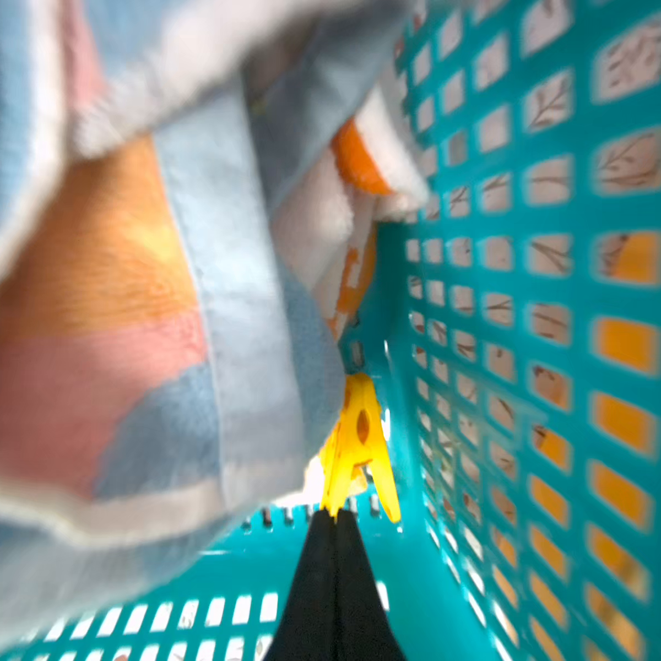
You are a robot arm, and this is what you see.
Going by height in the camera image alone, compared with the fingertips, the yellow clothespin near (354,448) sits higher.
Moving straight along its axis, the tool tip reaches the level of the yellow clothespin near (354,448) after 0.03 metres.
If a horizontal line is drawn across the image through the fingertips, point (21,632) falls below it.
